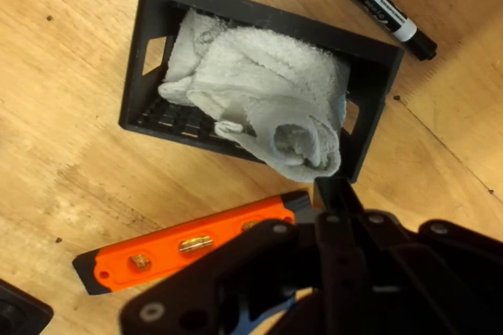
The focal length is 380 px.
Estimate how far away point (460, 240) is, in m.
0.11
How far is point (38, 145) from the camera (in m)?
0.33
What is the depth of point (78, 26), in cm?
30.1
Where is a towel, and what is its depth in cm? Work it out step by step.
Position in the image: (267, 71)
Edge pixels: (241, 147), (281, 34)
Apparent size = √((281 - 241)² + (147 - 34)²) = 120 px
Physical size ≈ 6.1 cm
Depth = focal length · physical size / apparent size = 380 · 6.1 / 120 = 19.3 cm
